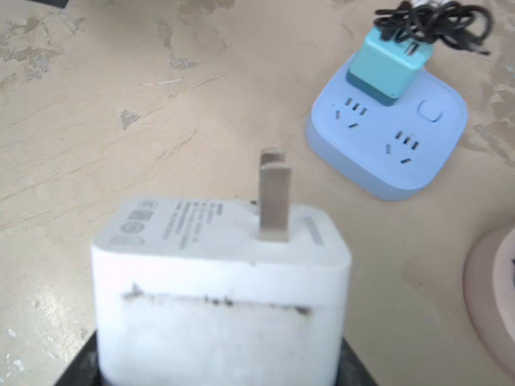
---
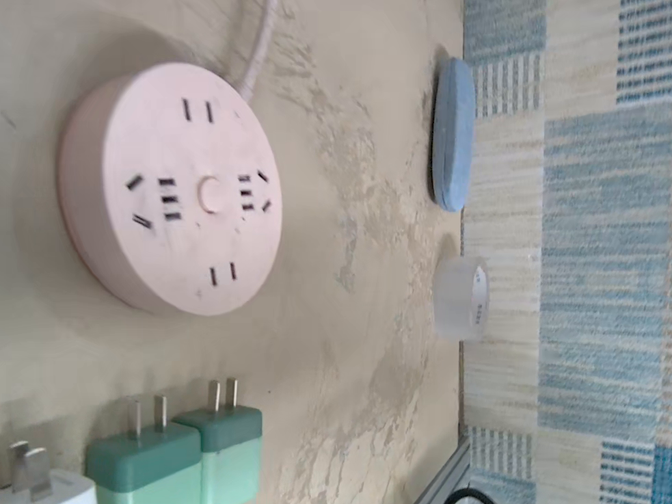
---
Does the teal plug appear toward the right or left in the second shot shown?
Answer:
left
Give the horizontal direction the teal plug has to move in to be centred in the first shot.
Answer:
left
